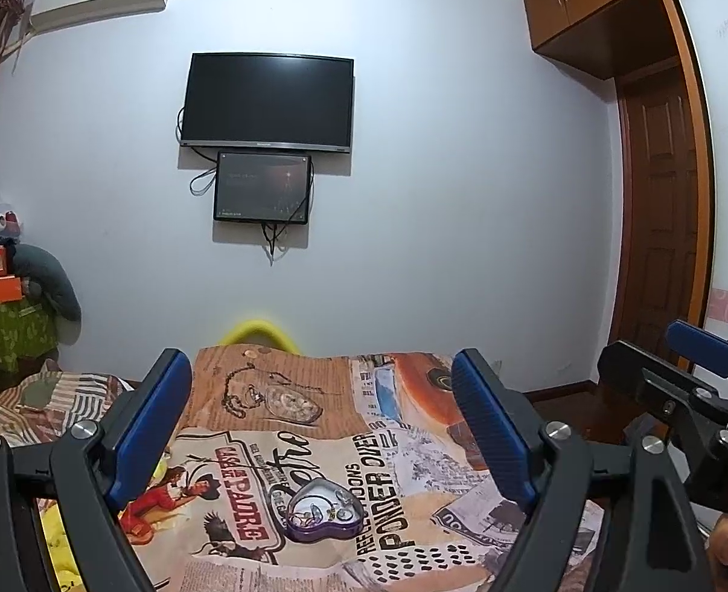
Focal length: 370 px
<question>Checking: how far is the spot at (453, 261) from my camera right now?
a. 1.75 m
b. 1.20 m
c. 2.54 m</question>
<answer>a</answer>
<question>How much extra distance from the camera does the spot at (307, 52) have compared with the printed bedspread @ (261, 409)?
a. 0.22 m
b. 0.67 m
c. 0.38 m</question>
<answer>b</answer>
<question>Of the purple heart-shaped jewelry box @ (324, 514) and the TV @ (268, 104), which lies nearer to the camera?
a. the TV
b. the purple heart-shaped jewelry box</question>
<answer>b</answer>
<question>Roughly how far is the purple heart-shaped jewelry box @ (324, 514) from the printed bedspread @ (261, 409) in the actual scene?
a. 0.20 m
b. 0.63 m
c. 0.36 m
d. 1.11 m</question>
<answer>c</answer>
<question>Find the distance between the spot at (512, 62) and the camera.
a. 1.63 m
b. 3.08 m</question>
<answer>a</answer>
